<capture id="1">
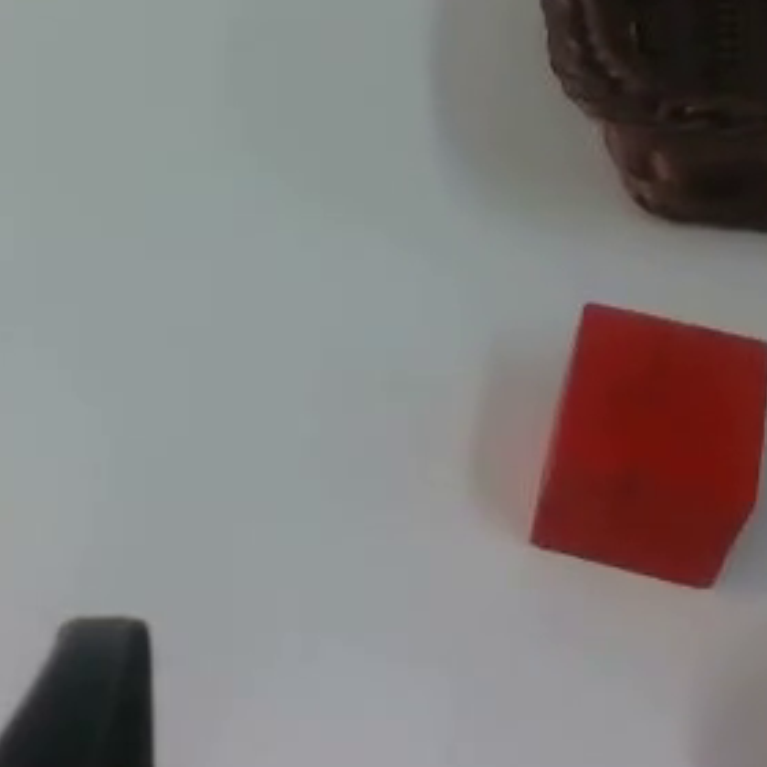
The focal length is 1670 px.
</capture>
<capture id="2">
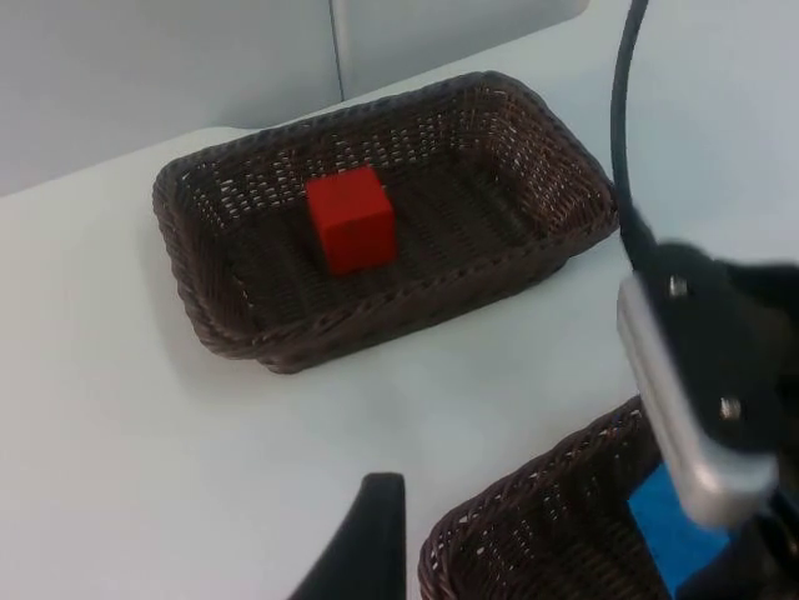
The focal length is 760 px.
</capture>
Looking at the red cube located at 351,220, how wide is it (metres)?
For the red cube located at 351,220, the width is 0.053 meters.
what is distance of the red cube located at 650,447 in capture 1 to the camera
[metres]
Measured from the camera, the red cube located at 650,447 in capture 1 is 0.417 meters away.
